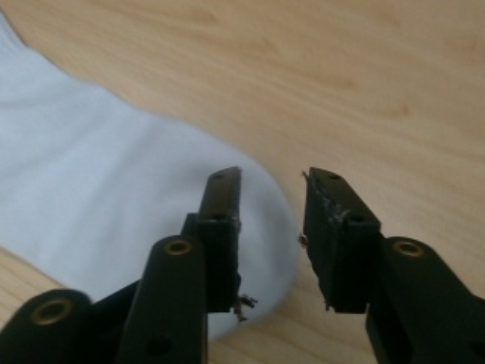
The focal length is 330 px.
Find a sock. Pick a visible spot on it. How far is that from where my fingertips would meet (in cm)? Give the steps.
Where the fingertips would meet: pixel (266, 207), depth ≈ 11.2 cm
Sock: pixel (67, 173), depth ≈ 14.7 cm
Forward = object depth - fingertip depth = 14.7 - 11.2 = 3.5 cm
Right of the fingertips ≈ -8.7 cm
Down from the fingertips ≈ -1.2 cm
Straight-line distance = √(forward² + right² + down²) = √(3.5² + (-8.7)² + (-1.2)²) = 9.5 cm
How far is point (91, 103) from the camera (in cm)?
16.0
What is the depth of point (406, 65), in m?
0.19
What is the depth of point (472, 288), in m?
0.15
